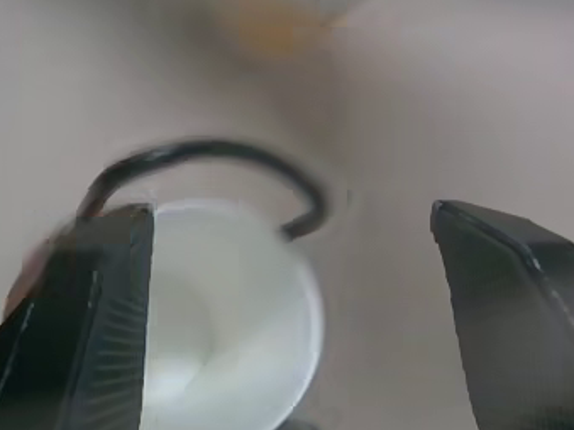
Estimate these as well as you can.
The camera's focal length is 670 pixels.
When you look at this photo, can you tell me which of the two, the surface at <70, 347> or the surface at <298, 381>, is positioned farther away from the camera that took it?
surface at <298, 381>

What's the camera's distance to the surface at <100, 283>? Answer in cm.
7.2

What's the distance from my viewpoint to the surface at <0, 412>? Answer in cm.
6.0

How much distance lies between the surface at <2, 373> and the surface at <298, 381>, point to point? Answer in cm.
14.8

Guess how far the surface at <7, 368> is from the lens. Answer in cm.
6.4

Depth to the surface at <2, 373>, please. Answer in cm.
6.3

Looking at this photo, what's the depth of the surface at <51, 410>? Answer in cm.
6.0

